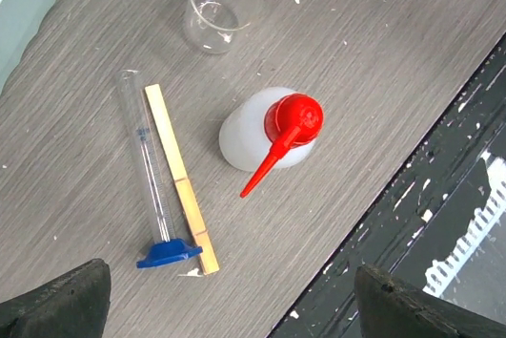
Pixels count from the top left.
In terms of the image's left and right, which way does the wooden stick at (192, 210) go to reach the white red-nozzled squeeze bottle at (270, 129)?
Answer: right
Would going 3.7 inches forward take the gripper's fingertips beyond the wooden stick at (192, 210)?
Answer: No
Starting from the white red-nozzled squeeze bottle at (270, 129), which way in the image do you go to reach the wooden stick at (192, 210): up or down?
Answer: down
